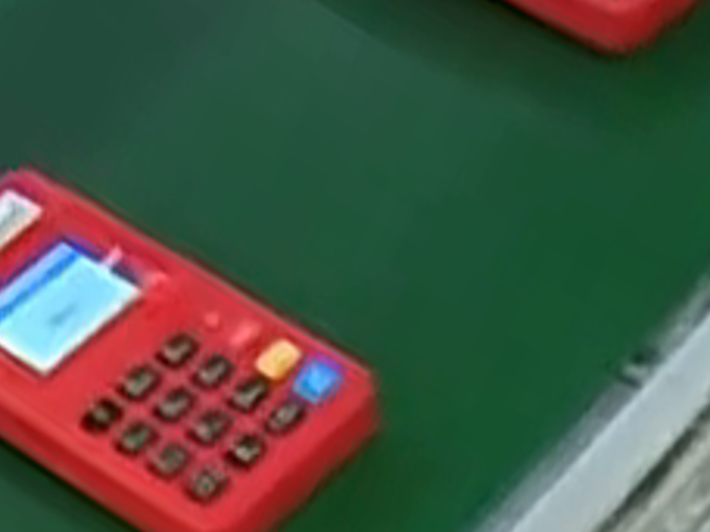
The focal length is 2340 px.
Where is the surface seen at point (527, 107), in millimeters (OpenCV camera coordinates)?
(45, -42, 628)

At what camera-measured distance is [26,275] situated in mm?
580

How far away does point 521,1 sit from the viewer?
659 mm

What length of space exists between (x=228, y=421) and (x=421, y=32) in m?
0.167

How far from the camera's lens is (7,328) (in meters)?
0.561

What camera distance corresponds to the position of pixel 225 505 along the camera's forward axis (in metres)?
0.520

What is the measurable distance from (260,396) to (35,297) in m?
0.066

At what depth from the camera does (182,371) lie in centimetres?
55.0

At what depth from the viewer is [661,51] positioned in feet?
2.095

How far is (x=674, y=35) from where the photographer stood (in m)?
0.640

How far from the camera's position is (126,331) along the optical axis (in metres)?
0.558

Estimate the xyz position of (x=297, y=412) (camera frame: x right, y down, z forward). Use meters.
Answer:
(-0.013, 0.034, 0.539)

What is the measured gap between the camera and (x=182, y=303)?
561mm

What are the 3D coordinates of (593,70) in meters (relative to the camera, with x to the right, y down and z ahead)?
(0.063, -0.052, 0.640)
